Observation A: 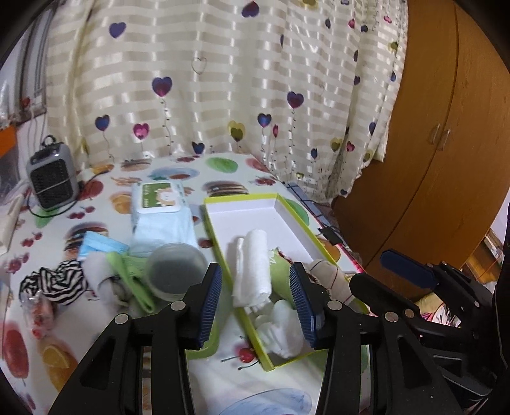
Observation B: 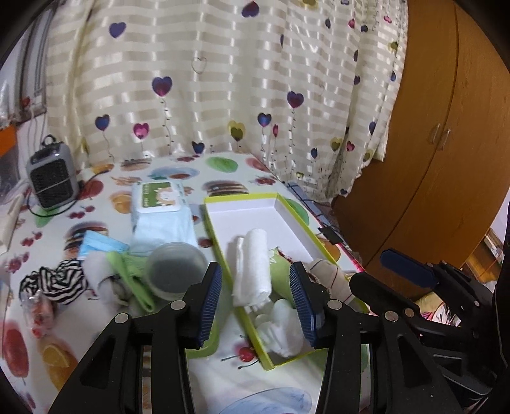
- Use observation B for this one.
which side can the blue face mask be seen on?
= left
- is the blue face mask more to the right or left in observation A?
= left
